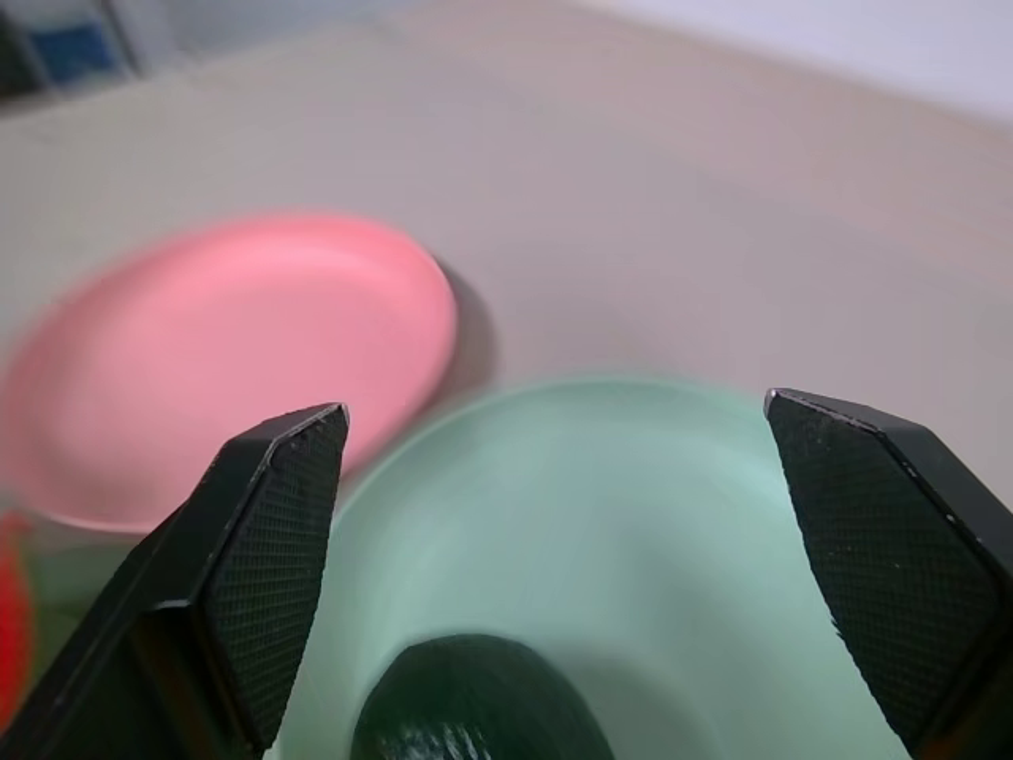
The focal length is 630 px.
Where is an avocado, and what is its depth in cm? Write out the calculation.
Pixel: (459, 697)
Edges: (368, 697), (580, 697)
Size in pixels = 580 − 368 = 212 px
Actual size ≈ 5.2 cm
Depth = focal length × actual size ÷ size in pixels = 630 × 5.2 ÷ 212 = 15.5 cm
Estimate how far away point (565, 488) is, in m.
0.223
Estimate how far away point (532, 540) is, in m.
0.211
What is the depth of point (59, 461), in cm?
25.1
